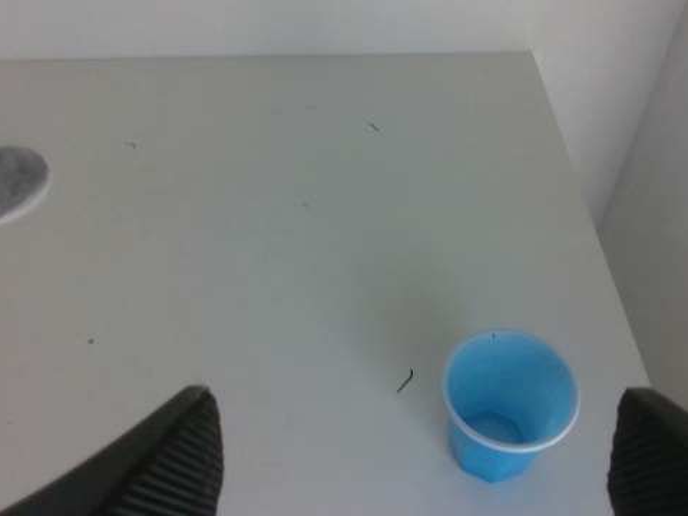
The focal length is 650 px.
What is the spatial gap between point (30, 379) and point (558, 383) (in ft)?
1.070

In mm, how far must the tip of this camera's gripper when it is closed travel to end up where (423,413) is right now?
295

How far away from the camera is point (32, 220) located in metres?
0.516

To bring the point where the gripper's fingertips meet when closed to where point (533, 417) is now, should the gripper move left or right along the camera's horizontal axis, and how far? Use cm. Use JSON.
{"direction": "right", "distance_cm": 9.7}

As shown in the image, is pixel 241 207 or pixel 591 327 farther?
pixel 241 207

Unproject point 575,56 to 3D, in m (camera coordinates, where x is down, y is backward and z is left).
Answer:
(-0.211, -0.670, -0.242)

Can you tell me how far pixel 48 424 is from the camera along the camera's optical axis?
1.337 feet

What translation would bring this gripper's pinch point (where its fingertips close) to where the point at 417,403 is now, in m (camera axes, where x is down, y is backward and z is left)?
(0.059, -0.290, -0.034)

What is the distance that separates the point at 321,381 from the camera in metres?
0.420

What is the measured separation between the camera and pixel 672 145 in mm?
670

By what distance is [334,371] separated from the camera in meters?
0.424

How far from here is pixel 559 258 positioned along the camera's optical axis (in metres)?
0.478

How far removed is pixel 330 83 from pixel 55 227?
0.276 metres

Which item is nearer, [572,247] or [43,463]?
[43,463]

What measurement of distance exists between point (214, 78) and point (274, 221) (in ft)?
0.663

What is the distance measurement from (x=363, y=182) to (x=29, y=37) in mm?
363

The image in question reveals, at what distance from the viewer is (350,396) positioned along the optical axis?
41.2 centimetres

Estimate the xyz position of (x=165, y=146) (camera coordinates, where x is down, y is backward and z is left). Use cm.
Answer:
(-9.6, -56.8, 15.3)

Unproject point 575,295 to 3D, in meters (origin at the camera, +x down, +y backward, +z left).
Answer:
(0.027, -0.457, -0.166)

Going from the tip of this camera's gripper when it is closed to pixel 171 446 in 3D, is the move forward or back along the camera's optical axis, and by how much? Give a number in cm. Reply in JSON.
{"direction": "back", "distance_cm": 2.4}

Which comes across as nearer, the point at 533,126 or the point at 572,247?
the point at 572,247

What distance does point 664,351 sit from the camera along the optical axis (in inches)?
27.50

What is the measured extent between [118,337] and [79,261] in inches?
3.09

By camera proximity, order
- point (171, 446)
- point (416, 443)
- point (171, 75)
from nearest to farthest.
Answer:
point (171, 446) → point (416, 443) → point (171, 75)

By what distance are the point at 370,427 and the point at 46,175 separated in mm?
343

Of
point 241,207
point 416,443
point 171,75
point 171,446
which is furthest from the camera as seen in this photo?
point 171,75

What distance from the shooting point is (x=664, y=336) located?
69.8cm
